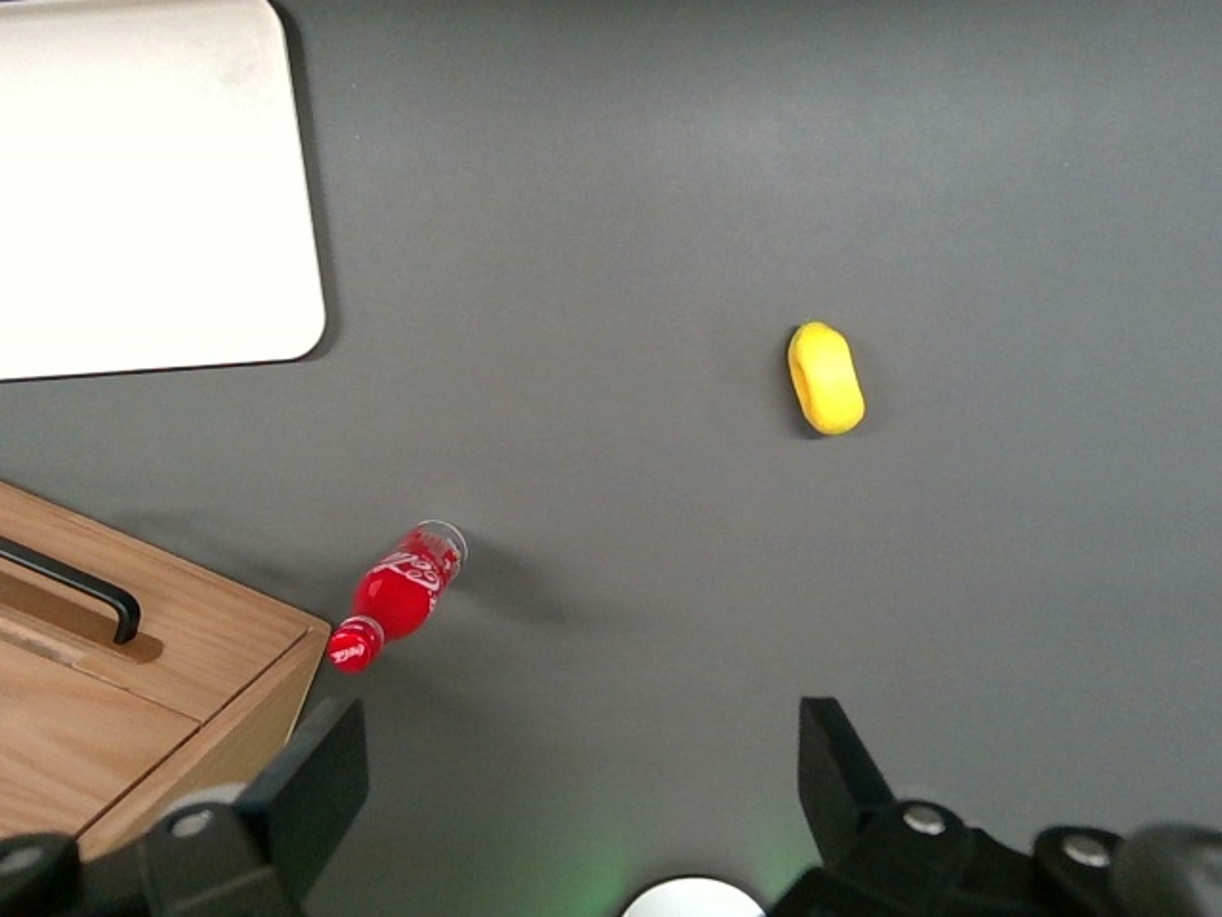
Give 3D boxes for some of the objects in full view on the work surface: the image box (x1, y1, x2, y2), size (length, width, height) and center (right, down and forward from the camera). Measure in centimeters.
1. red coca-cola bottle: [327, 520, 468, 672], [4.9, 4.7, 17.6], [-14.5, 9.1, 52.9] cm
2. yellow toy: [789, 323, 865, 436], [7.9, 4.2, 5.5], [15.8, -6.1, 55.4] cm

